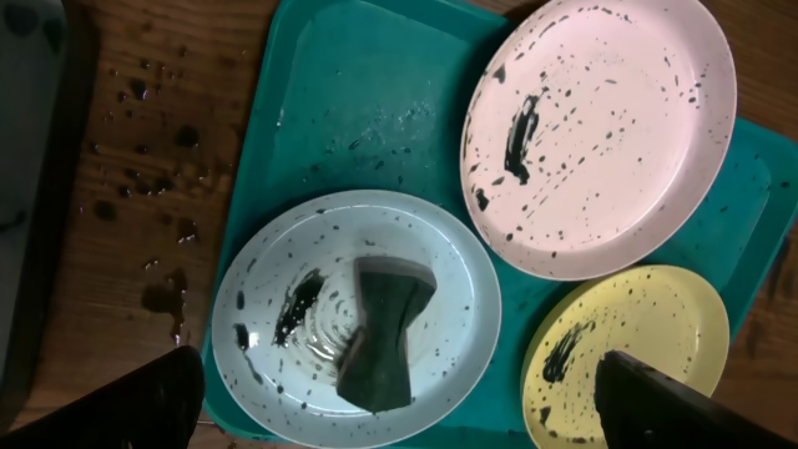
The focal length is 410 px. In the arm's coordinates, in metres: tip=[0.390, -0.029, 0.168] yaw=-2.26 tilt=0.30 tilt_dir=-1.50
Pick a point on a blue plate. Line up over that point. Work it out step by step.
Blue plate: pixel (274, 287)
Spot straight below the gripper: (340, 212)
Offset right in the image ~ -0.044 m
Offset up in the image ~ -0.048 m
Image right, in the arm's axes = (cos(yaw), sin(yaw)) = (cos(-2.26), sin(-2.26)) = (-0.636, -0.772)
Image up, in the arm's axes = (-sin(yaw), cos(yaw)) = (0.772, -0.636)
Move = offset right * image right + offset up * image up = -0.044 * (-0.636, -0.772) + (-0.048) * (0.772, -0.636) = (-0.009, 0.064) m
New position = tip + move = (0.390, -0.029) + (-0.009, 0.064) = (0.381, 0.035) m
Length of the move = sqrt((-0.009)**2 + 0.064**2) = 0.065 m
Lined up before the move (within 0.02 m)? 0.065 >= 0.02, so no
